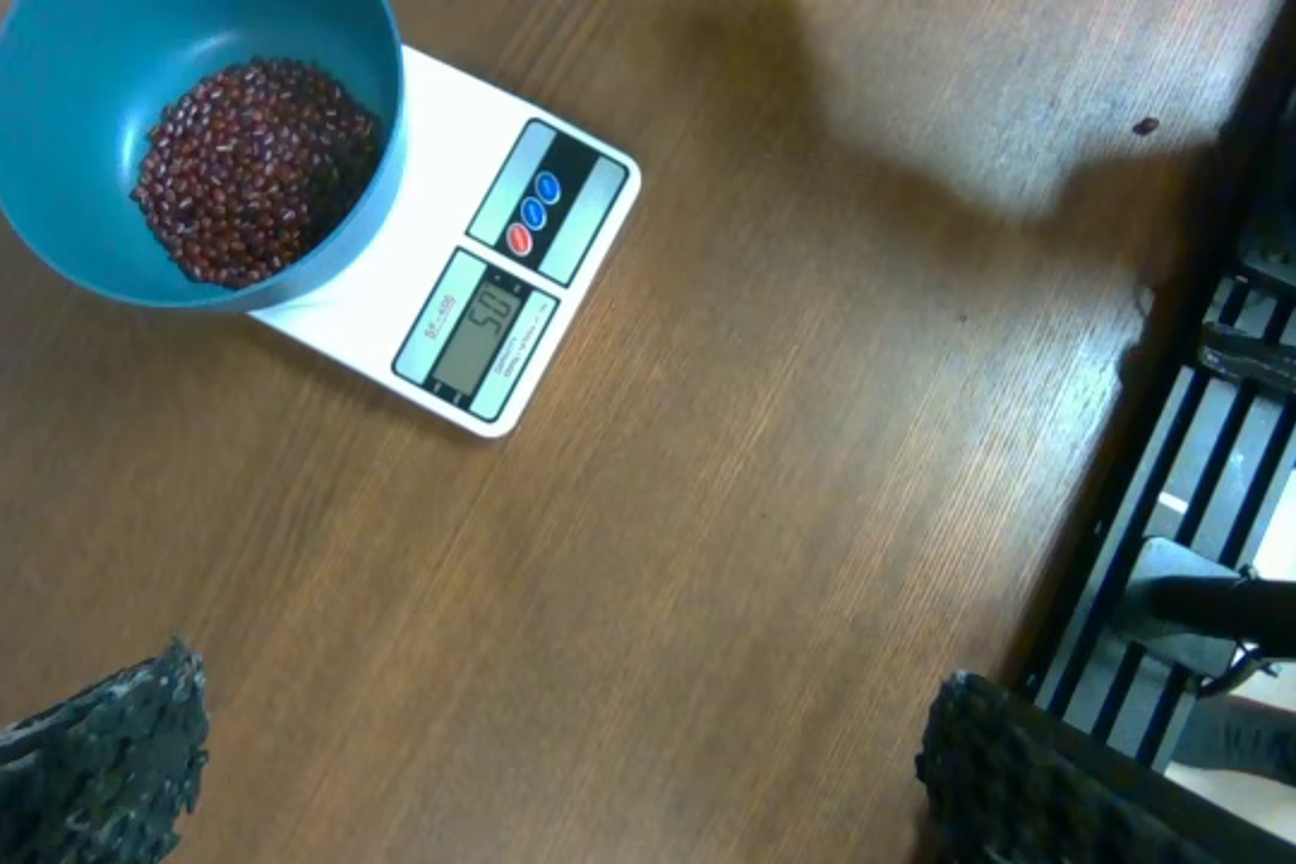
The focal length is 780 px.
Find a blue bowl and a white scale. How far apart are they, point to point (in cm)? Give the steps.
Blue bowl: pixel (99, 61), depth ≈ 33.6 cm
White scale: pixel (445, 313), depth ≈ 36.5 cm
Offset in the image plane ≈ 18.1 cm
Depth offset = 36.5 - 33.6 = 2.9 cm
Straight-line distance = √(offset in the image plane² + depth offset²) = √(18.1² + 2.9²) = 18.3 cm
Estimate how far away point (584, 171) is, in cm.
37.5
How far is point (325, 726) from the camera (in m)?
0.361
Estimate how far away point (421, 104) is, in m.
0.376
